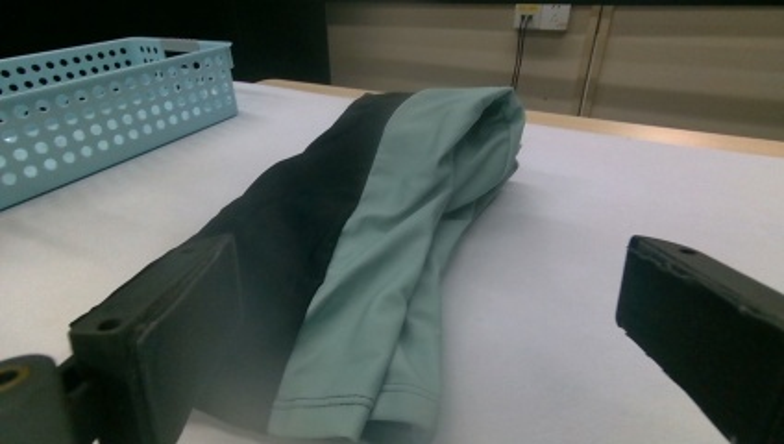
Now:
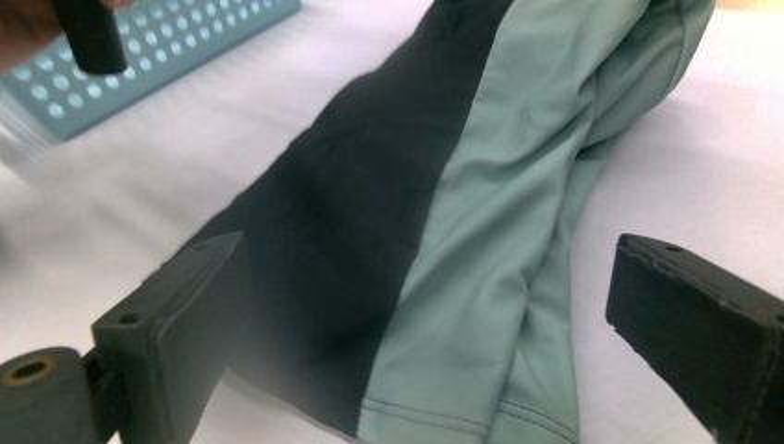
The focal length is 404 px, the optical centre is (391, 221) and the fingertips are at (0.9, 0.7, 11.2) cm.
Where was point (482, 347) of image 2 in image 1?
[370, 344]
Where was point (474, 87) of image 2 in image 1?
[369, 166]
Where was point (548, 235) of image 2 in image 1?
[421, 265]
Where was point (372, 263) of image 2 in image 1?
[285, 292]
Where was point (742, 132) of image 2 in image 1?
[569, 205]
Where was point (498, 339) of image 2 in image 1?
[382, 337]
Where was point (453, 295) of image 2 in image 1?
[350, 312]
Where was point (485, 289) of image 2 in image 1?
[374, 304]
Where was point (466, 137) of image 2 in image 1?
[364, 201]
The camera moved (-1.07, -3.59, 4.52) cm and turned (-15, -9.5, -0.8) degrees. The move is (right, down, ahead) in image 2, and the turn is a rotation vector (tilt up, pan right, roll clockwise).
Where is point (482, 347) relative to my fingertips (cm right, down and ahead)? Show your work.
Match in image 1: (370, 344)
Lens distortion: small
Corrected for the turn = (370, 344) rotated by (15, 9.5, 0.8) degrees = (436, 235)
Parallax in y = 235 − 347 = -112 px
Pixels from centre = 235 − 221 = 14 px
Depth = (focal length × move down − pixels from centre × move ahead) ÷ parallax = (404 × (-3.59) − 14 × 4.52) ÷ (-112) = (-1450.36 − 63.28) ÷ (-112) = -1513.64 ÷ (-112) = 13.5 cm
Right of the camera = (x − centre x) × depth ÷ focal length = (482 − 391) × 13.5 ÷ 404 = 3.0 cm
Down from the camera = (y − centre y) × depth ÷ focal length = (347 − 221) × 13.5 ÷ 404 = 4.2 cm
Offset = (right, down, depth) − fingertips = (3.0, 4.2, 13.5) − (0.9, 0.7, 11.2) = (2.1, 3.5, 2.3) cm
Between the fingers? no
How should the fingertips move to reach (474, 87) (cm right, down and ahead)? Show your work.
Match in image 1: (369, 166)
Lens distortion: small
Corrected for the turn = (369, 166) rotated by (15, 9.5, 0.8) degrees = (439, 51)
Parallax in y = 51 − 87 = -36 px
Pixels from centre = 51 − 221 = -170 px
Depth = (focal length × move down − pixels from centre × move ahead) ÷ parallax = (404 × (-3.59) − (-170) × 4.52) ÷ (-36) = (-1450.36 − (-768.4)) ÷ (-36) = -681.96 ÷ (-36) = 18.9 cm
Right of the camera = (x − centre x) × depth ÷ focal length = (474 − 391) × 18.9 ÷ 404 = 3.9 cm
Down from the camera = (y − centre y) × depth ÷ focal length = (87 − 221) × 18.9 ÷ 404 = -6.3 cm
Offset = (right, down, depth) − fingertips = (3.9, -6.3, 18.9) − (0.9, 0.7, 11.2) = (3.0, -7.0, 7.7) cm
Between the fingers? no
